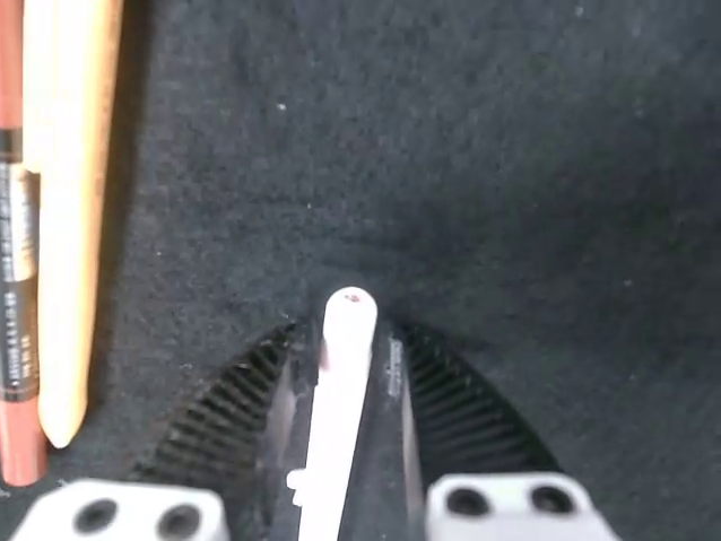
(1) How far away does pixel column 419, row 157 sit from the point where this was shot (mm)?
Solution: about 95mm
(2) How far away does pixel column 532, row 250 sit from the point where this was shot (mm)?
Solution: about 103mm
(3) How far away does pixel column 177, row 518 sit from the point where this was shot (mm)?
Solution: about 77mm
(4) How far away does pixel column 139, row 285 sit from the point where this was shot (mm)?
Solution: about 118mm
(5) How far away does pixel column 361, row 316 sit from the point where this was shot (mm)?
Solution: about 118mm
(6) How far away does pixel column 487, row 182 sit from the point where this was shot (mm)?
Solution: about 96mm
